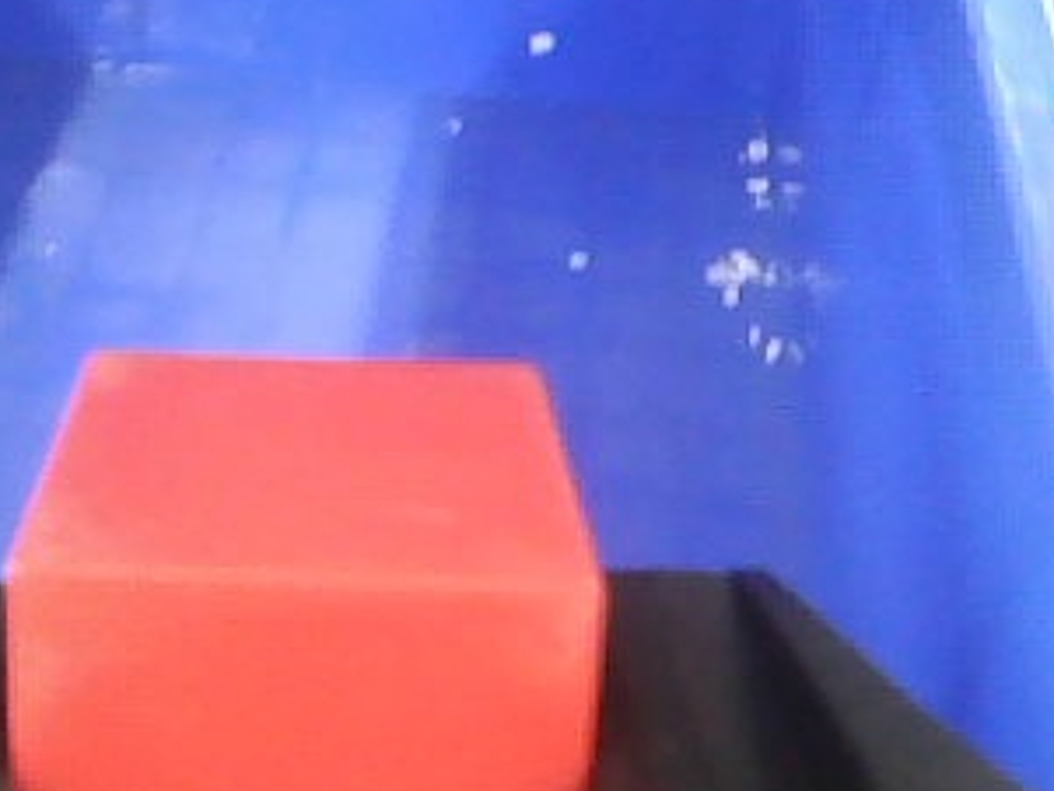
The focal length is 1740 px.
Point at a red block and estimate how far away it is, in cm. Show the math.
Position in the image: (306, 596)
Edge pixels: (11, 700), (592, 720)
Size in the image = √((592 - 11)² + (720 - 700)²) = 581 px
Real size ≈ 3.4 cm
Depth = focal length · real size / size in the image = 1740 · 3.4 / 581 = 10.2 cm
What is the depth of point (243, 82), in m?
0.603
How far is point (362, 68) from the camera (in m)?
0.595
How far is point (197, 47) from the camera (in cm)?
60.3
